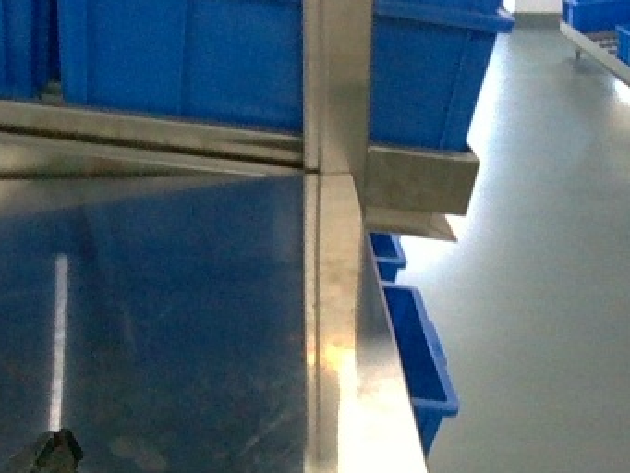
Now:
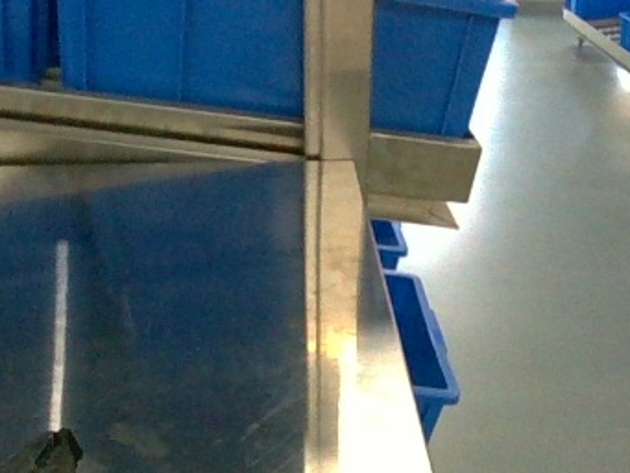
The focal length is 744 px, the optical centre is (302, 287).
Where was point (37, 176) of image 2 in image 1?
[38, 190]
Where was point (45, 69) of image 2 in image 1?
[46, 84]
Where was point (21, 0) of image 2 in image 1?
[22, 16]
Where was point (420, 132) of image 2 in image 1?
[418, 145]
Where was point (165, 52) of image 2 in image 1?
[165, 67]
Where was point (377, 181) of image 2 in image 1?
[376, 195]
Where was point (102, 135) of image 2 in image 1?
[102, 149]
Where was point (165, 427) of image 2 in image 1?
[164, 441]
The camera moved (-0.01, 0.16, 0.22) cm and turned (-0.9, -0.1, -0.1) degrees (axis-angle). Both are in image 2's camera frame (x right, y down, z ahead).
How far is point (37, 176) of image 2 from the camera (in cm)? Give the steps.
Match in image 1: (38, 190)
Lens distortion: small
Without the rotation = (38, 190) rotated by (0.9, 0.1, 0.1) degrees = (39, 178)
Parallax in x = 39 - 37 = 2 px, too small to triangulate
Depth by eye ~ 72.5 cm
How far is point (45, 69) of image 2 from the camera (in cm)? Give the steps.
Match in image 1: (46, 84)
Lens distortion: small
Without the rotation = (46, 84) rotated by (0.9, 0.1, 0.1) degrees = (47, 71)
Parallax in x = 47 - 45 = 2 px, too small to triangulate
Depth by eye ~ 86.5 cm
